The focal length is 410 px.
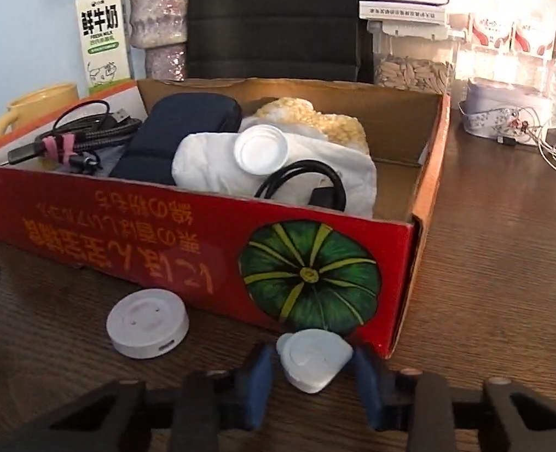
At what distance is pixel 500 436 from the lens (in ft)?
0.20

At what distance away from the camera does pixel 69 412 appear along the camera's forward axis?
0.231ft

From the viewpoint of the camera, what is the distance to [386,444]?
13.4cm

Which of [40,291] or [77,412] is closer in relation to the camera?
[77,412]

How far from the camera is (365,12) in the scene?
15.93 inches

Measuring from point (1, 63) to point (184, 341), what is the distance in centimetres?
117.9

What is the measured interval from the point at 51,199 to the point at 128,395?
0.544 feet

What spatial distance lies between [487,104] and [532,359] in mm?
353

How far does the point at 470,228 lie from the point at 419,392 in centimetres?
21.3

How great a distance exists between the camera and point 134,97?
41.9 centimetres

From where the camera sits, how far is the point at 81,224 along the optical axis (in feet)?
0.67

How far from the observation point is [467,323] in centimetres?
18.6

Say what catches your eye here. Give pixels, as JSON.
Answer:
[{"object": "water bottles", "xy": [526, 43]}]

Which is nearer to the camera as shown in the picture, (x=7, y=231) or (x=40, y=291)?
(x=40, y=291)

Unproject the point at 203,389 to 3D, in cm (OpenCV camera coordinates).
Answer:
(-1.7, 3.6, 8.4)

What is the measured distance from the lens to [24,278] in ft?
0.76

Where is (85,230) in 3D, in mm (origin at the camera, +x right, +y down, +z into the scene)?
(-106, 1, 206)

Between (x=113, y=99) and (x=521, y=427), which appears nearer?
(x=521, y=427)
